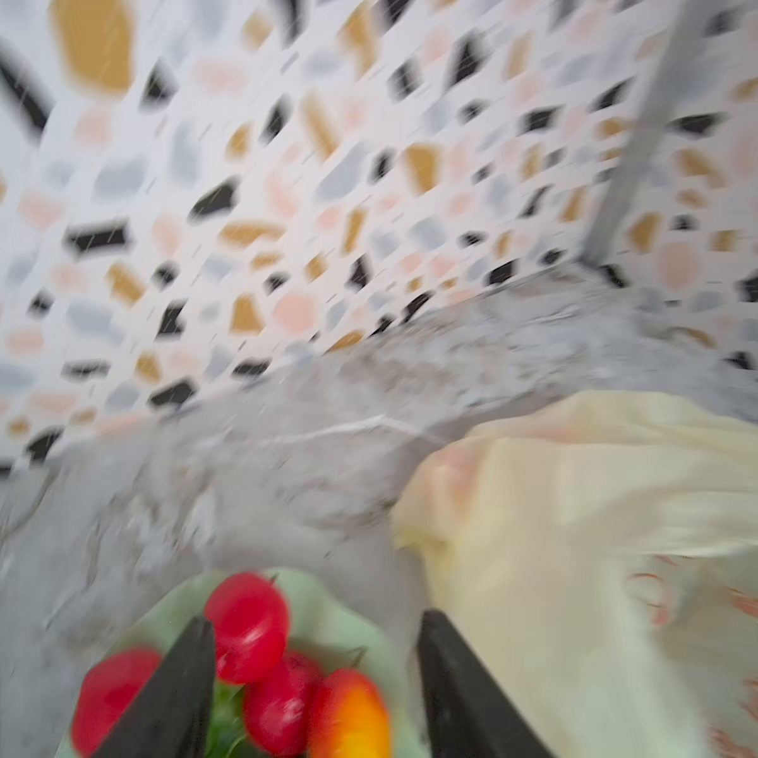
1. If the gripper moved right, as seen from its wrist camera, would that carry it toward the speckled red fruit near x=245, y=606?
no
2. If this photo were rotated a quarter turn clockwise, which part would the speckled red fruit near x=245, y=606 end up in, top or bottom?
top
